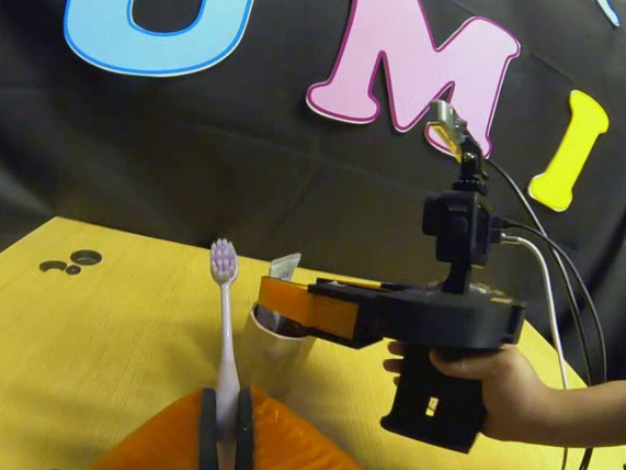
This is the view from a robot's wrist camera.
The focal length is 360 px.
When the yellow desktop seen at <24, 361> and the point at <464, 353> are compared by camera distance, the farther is the yellow desktop seen at <24, 361>.
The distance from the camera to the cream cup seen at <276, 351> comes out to 0.309 m.
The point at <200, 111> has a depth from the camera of 0.480 m.
